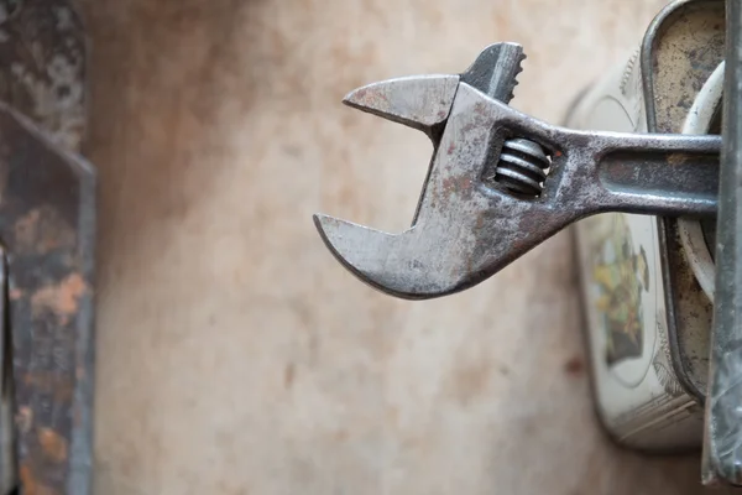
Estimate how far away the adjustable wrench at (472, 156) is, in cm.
35.8
